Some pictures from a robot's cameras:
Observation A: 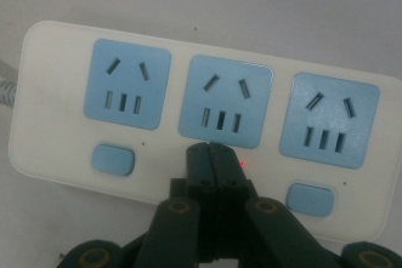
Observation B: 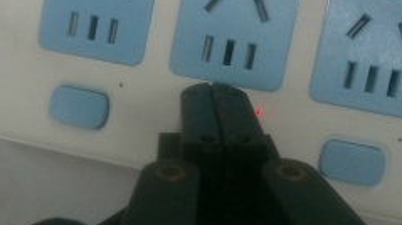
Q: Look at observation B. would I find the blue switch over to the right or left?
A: Left
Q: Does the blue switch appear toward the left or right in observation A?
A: Left
